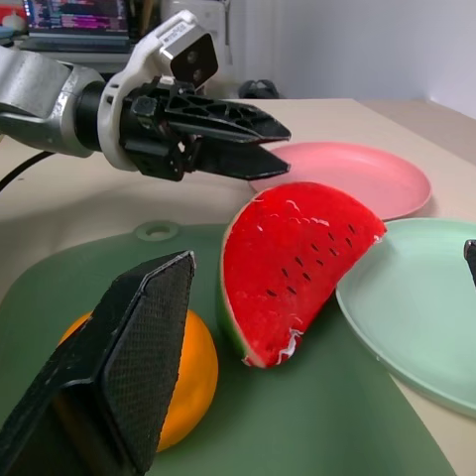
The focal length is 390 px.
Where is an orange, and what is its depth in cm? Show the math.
Position in the image: (195, 384)
Edges: (182, 438), (206, 327)
Apparent size = √((206 − 182)² + (438 − 327)²) = 114 px
Actual size ≈ 4.8 cm
Depth = focal length × actual size / apparent size = 390 × 4.8 / 114 = 16.4 cm
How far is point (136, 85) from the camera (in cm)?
25.8
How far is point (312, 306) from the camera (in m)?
0.240
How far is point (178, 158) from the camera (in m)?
0.266
